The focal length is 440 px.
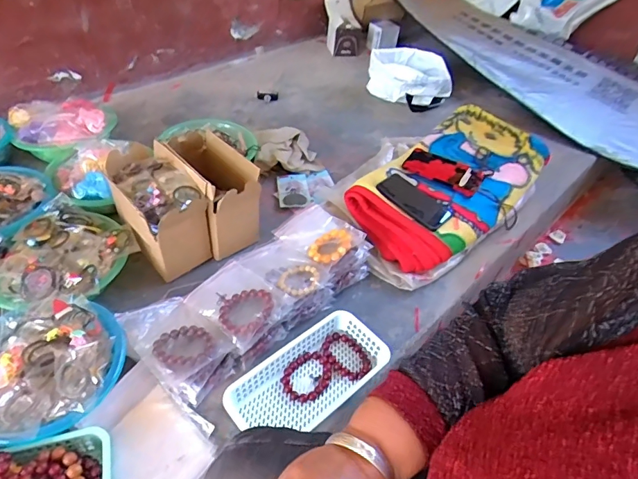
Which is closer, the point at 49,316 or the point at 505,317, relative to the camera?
the point at 505,317

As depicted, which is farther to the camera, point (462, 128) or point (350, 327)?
point (462, 128)

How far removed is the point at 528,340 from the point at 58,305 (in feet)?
2.179

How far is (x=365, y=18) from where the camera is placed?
182.0 cm

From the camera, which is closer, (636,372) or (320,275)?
(636,372)

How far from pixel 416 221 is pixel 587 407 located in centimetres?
69.5

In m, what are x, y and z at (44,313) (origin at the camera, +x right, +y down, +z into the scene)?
(-0.427, 0.115, 0.674)

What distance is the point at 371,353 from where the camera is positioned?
30.03 inches

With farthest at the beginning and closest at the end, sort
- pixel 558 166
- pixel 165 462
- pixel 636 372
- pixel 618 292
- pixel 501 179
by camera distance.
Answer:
pixel 558 166, pixel 501 179, pixel 165 462, pixel 618 292, pixel 636 372

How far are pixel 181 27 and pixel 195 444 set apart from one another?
1344 millimetres

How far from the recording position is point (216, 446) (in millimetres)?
639

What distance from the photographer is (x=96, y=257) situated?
0.780 metres

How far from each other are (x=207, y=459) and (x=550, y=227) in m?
1.197

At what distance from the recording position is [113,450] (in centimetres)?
59.4

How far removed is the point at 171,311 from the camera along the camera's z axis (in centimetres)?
73.5

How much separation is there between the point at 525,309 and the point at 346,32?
1612 mm

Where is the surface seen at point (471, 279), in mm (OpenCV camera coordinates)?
(333, 87, 952)

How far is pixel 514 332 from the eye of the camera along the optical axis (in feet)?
1.204

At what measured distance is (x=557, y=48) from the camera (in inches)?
66.04

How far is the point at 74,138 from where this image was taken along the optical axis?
1.039 meters

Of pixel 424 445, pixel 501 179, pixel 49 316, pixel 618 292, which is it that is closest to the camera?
pixel 618 292

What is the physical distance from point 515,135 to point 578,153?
1.208 ft

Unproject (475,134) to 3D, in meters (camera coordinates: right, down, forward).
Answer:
(0.401, -0.270, 1.122)
